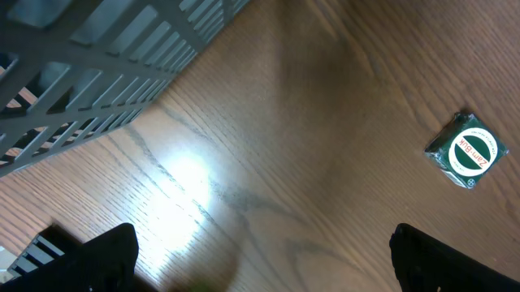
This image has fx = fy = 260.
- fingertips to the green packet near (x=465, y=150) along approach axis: 20 cm.
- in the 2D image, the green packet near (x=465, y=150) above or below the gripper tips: Above.
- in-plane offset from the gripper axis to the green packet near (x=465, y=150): Right: 23 cm; down: 6 cm.
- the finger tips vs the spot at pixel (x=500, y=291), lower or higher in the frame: Higher.
